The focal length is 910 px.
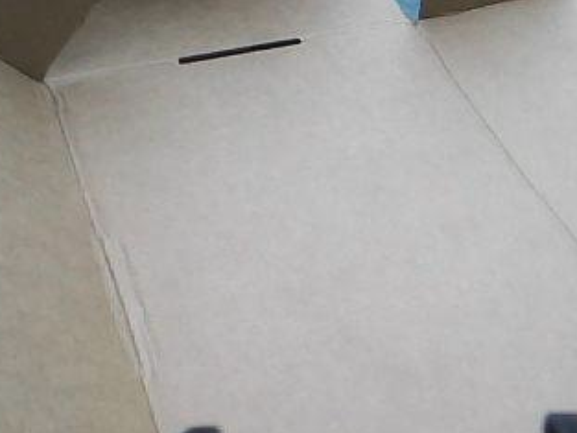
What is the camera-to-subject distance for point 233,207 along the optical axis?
37.6 centimetres

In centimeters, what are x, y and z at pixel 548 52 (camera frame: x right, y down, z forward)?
(13.2, -8.3, 45.6)

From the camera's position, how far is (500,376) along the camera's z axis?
32.0 cm

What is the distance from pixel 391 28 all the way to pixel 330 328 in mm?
194

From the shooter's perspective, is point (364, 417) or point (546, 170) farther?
point (546, 170)

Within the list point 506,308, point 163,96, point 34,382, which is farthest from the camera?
point 163,96

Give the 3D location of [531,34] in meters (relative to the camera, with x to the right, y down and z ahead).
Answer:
(0.126, -0.095, 0.467)

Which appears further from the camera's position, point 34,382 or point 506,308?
point 506,308

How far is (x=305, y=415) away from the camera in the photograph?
30.9 centimetres

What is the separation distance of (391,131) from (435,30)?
0.085m

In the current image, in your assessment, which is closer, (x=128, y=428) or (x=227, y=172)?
(x=128, y=428)

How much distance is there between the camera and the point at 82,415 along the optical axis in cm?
28.2

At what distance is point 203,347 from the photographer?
32.8 cm

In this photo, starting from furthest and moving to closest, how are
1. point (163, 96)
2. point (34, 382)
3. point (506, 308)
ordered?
1. point (163, 96)
2. point (506, 308)
3. point (34, 382)

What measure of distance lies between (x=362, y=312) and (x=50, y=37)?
0.615ft

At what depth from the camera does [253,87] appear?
0.430 metres

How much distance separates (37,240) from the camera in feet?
1.089

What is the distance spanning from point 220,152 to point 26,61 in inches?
3.69

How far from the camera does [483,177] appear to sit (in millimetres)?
392

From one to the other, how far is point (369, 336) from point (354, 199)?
71mm

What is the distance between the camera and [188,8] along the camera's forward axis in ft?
1.552

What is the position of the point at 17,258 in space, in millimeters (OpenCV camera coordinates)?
(-89, 14, 314)

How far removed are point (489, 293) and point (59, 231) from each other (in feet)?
0.536
